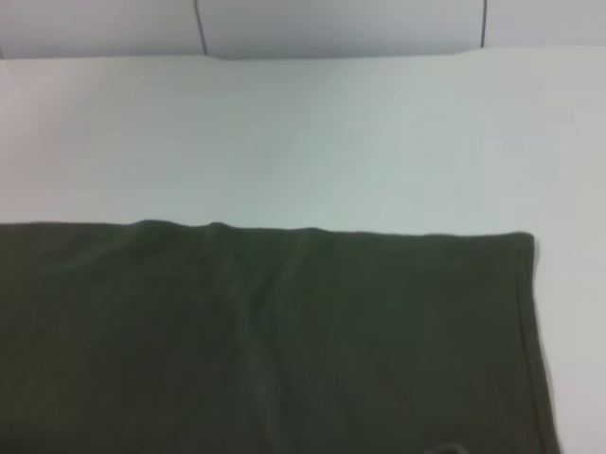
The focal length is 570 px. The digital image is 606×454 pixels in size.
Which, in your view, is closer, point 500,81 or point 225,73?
point 500,81

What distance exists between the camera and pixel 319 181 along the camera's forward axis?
1.811 ft

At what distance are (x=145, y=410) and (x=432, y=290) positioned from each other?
0.21 m

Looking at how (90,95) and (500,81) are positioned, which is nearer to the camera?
(500,81)

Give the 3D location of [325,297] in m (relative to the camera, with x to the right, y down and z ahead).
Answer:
(0.012, 0.050, 0.418)

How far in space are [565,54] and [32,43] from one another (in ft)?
2.64

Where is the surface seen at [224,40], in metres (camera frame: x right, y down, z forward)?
(-0.124, -0.279, 0.851)

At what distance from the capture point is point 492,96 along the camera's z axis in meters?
0.66

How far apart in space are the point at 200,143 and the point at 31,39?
484 millimetres

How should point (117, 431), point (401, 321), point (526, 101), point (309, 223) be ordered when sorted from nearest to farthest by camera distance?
point (117, 431), point (401, 321), point (309, 223), point (526, 101)

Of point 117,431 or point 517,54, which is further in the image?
point 517,54

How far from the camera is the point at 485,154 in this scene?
0.56 meters

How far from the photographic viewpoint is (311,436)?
1.074 ft

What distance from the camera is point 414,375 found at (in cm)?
35.5

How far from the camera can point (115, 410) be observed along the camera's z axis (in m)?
0.36

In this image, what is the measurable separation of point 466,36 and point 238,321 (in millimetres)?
547

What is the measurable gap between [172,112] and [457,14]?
15.29 inches

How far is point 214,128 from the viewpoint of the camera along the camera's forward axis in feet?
2.21

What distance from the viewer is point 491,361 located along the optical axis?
35.8cm

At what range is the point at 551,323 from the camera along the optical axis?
0.38m

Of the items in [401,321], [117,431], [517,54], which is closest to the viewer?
[117,431]

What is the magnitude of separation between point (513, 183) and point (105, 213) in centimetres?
37.7

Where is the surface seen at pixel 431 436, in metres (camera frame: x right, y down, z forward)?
(0.068, 0.115, 0.320)
